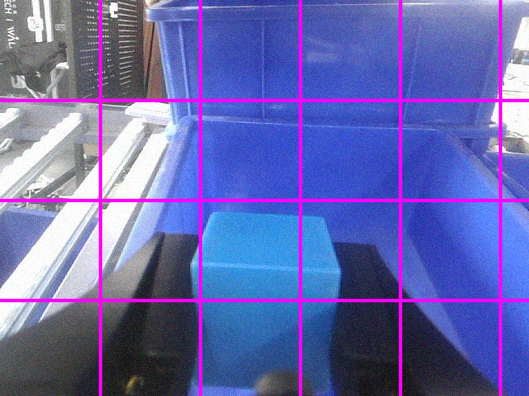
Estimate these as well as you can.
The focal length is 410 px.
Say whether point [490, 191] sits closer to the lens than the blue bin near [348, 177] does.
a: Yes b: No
a: Yes
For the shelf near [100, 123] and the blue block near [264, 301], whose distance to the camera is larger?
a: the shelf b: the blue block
a: the shelf
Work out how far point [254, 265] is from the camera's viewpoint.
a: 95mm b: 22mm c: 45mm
a: 95mm
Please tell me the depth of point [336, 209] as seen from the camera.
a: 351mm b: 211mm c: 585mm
c: 585mm
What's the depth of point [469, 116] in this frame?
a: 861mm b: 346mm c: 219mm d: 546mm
d: 546mm
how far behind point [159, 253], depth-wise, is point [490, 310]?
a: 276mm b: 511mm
a: 276mm
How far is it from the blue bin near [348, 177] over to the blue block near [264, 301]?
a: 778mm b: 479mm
b: 479mm
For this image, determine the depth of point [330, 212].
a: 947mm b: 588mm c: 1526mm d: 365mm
b: 588mm
